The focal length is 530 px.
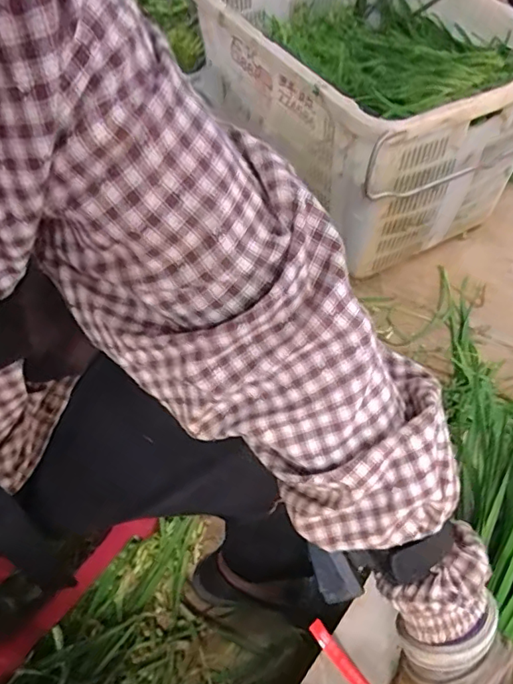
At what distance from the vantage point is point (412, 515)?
0.959ft

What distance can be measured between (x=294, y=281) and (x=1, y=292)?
142mm

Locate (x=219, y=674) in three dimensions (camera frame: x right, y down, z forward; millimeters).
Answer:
(-51, 449, 664)

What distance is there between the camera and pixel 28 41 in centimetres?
19.1

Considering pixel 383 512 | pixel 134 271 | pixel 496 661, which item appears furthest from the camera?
pixel 496 661

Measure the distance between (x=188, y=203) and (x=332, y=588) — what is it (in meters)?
0.263

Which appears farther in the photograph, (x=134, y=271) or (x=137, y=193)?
(x=134, y=271)

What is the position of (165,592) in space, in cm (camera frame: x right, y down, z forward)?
(-13.2, 36.3, 73.0)

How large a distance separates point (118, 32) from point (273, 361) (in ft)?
0.470

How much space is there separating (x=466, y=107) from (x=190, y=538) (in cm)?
77.4

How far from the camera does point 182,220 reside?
237 millimetres

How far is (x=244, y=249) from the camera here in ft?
0.822

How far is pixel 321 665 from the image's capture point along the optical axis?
1.350 feet

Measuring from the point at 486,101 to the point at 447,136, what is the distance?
0.249ft

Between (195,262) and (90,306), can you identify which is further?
(90,306)

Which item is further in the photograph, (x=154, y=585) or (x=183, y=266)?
(x=154, y=585)

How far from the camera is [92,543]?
77.4cm

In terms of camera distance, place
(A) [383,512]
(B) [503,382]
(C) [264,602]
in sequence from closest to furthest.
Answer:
(A) [383,512], (C) [264,602], (B) [503,382]

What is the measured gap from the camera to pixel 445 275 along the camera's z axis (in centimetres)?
108.6

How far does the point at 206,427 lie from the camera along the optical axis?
30.7cm

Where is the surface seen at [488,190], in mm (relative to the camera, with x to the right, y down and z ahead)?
(461, -294, 1072)

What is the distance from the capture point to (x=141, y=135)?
22.1cm

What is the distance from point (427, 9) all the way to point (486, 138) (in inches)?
13.90
